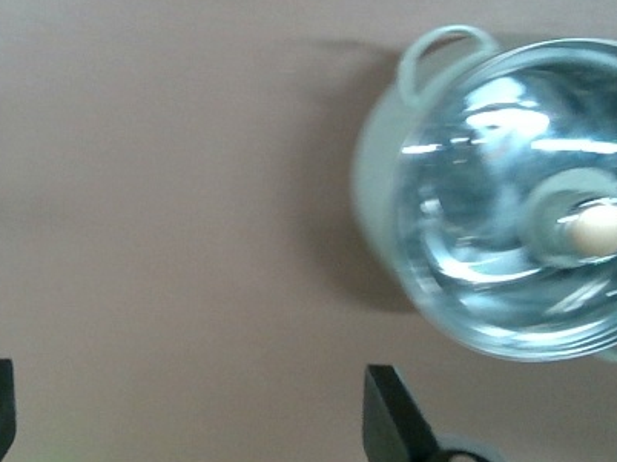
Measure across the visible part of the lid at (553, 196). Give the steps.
Physical size ~ 24.0 cm
Edges: (553, 42), (553, 358)
Size in the image = 358 - 42 = 316 px
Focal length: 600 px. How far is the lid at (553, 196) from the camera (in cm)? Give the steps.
Depth = focal length * physical size / size in the image = 600 * 24.0 / 316 = 45.6 cm
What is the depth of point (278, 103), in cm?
55.0
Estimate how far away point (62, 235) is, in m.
0.581
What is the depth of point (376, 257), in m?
0.580
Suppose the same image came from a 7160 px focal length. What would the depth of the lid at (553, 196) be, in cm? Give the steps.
Depth = focal length * physical size / size in the image = 7160 * 24.0 / 316 = 543.8 cm
